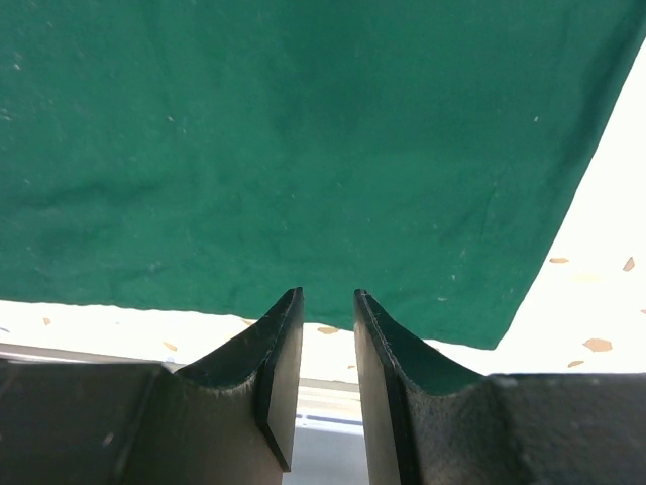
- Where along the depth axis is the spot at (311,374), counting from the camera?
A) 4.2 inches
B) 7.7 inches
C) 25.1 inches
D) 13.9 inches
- D
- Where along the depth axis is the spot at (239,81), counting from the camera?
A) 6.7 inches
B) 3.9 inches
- A
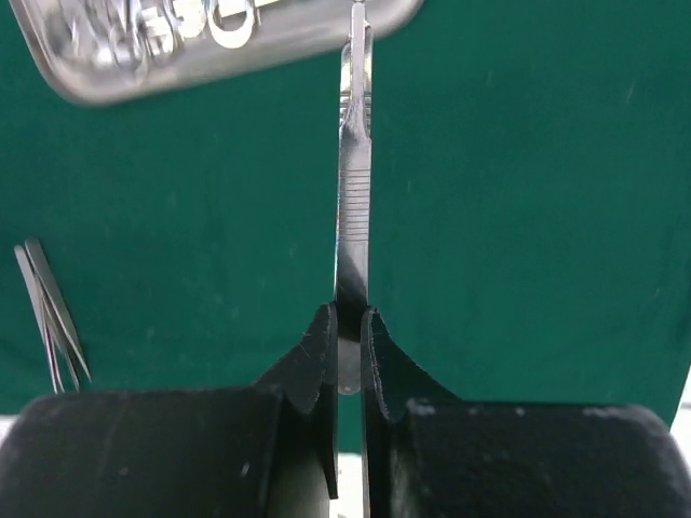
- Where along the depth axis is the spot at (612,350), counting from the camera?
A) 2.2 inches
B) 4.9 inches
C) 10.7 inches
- C
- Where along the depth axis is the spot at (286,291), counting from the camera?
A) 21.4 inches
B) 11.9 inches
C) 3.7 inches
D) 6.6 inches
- B
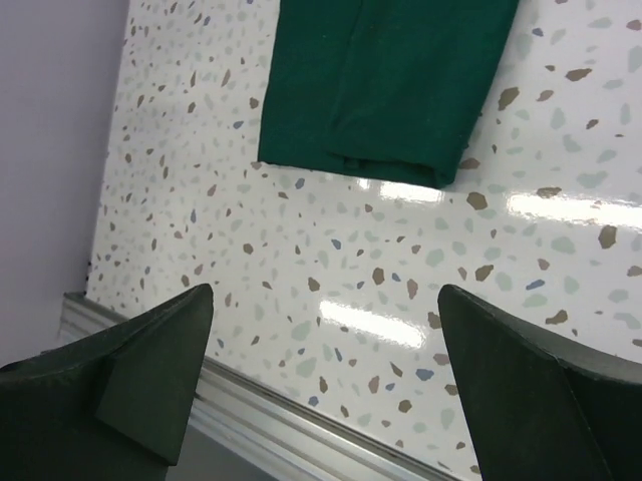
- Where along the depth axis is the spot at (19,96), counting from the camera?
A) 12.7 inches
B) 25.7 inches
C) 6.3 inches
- B
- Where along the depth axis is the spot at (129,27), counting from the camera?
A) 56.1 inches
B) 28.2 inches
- B
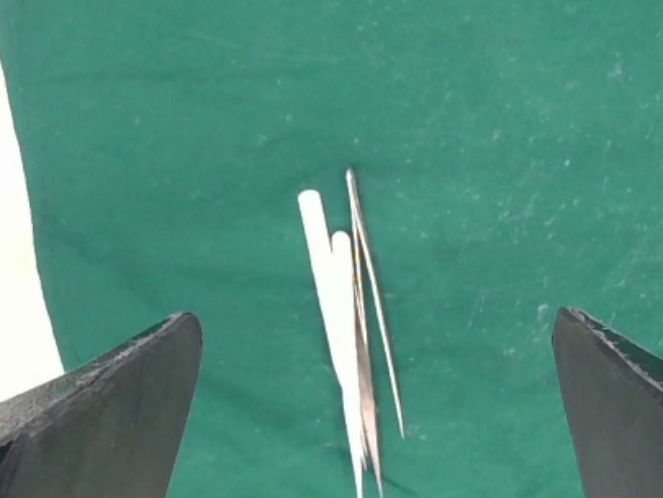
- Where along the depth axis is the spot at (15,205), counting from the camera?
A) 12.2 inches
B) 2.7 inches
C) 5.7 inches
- A
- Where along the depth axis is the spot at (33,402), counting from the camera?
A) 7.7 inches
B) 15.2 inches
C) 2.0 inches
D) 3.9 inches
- D
